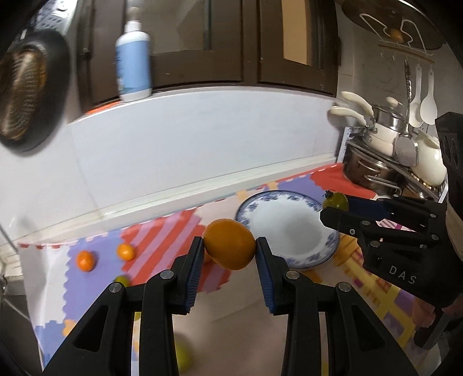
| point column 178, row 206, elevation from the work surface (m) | 0.020 |
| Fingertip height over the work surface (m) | 0.149 |
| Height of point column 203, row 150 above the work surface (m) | 0.122 |
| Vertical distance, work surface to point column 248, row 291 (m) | 0.000 |
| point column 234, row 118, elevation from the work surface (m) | 0.180 |
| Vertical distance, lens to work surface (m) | 0.256 |
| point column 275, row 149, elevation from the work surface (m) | 0.095 |
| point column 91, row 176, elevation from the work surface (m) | 0.132 |
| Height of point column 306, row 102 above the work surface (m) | 0.218 |
